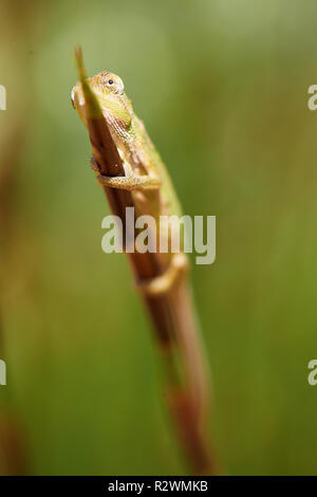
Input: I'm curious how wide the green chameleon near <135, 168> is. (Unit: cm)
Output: 0.9 cm.
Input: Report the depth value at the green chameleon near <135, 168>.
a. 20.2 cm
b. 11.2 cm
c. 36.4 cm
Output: b
